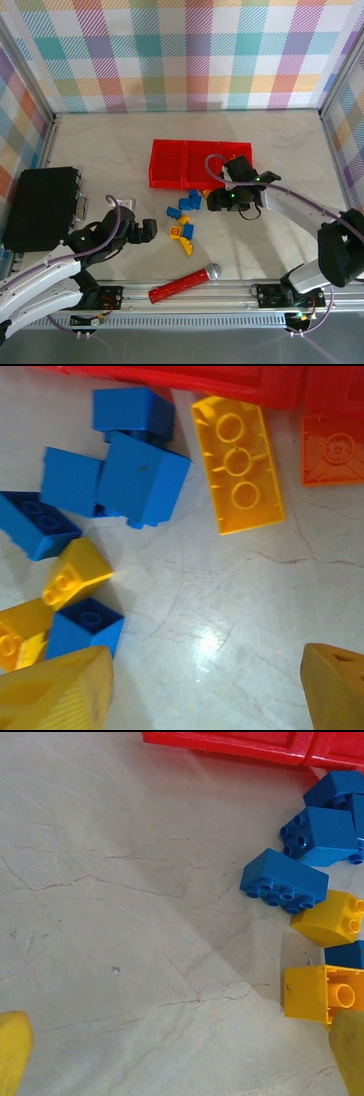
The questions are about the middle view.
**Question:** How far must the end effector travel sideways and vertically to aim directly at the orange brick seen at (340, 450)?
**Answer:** Right: 60 mm / up: 54 mm.

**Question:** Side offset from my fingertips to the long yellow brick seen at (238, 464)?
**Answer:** Right: 16 mm.

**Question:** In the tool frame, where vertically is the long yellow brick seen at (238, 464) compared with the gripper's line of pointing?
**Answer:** Up: 46 mm.

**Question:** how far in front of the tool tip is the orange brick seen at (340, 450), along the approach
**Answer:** 69 mm.

